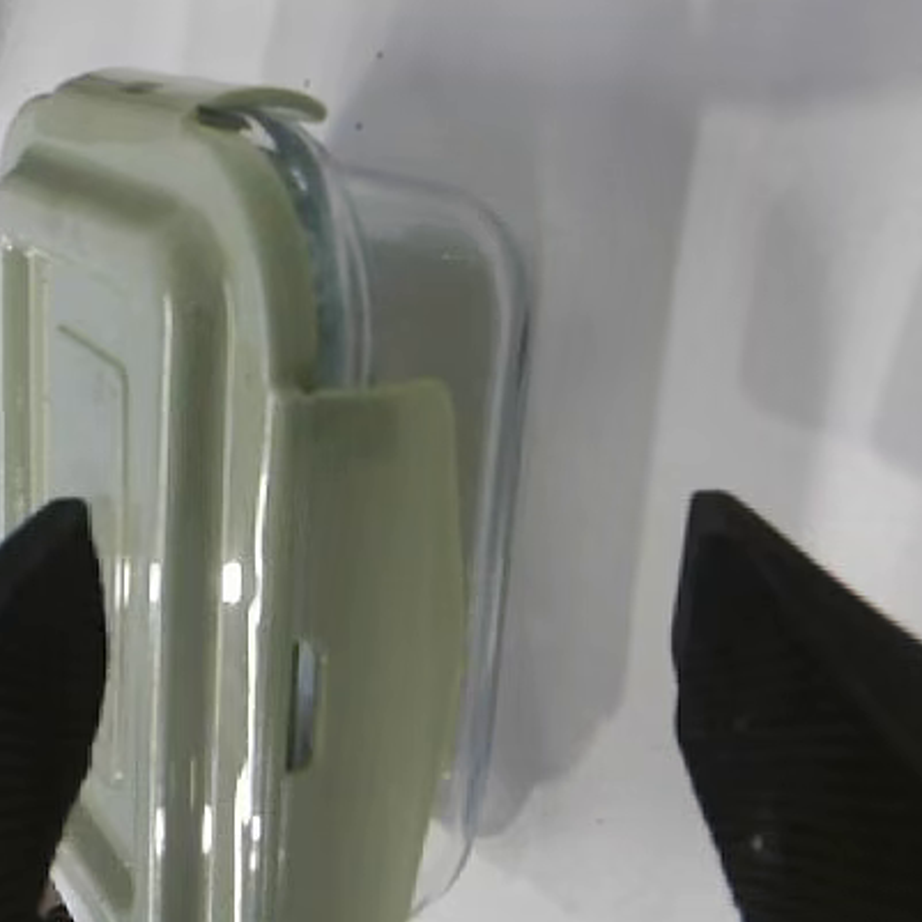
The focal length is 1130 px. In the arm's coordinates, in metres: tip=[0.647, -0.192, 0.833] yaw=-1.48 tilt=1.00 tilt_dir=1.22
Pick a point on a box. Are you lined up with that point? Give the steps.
Box: at (235, 536)
Going straight down, the gripper lands at: (687, 508)
Error right in the picture ≈ -0.028 m
Error up in the picture ≈ -0.001 m
Picture right, in the arm's axes = (cos(yaw), sin(yaw)) = (cos(-1.48), sin(-1.48)) = (0.091, -0.996)
Picture up, in the arm's axes = (-sin(yaw), cos(yaw)) = (0.996, 0.091)
Move = error right · picture right + error up · picture up = -0.028 · (0.091, -0.996) + (-0.001) · (0.996, 0.091) = (-0.004, 0.028) m
Target = tip + move = (0.647, -0.192) + (-0.004, 0.028) = (0.643, -0.164) m
Length of the move = √((-0.004)² + 0.028²) = 0.028 m
Lined up (within 0.02 m)? 0.028 ≥ 0.02, so no
